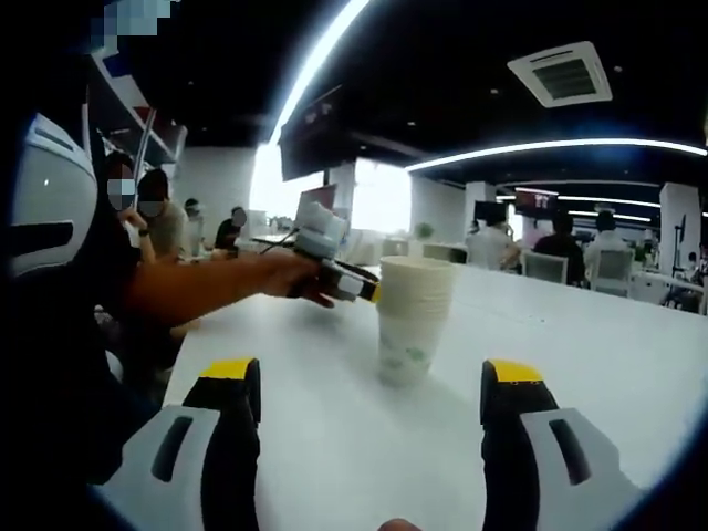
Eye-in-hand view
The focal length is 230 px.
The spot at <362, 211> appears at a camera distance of 5.62 metres.
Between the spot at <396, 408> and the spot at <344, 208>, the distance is 5.20 metres.
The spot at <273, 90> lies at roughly 2.47 metres from the camera.
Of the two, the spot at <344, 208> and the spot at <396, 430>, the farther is the spot at <344, 208>.
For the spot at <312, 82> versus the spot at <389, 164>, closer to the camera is the spot at <312, 82>.
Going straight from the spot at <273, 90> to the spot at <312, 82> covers 0.57 metres.
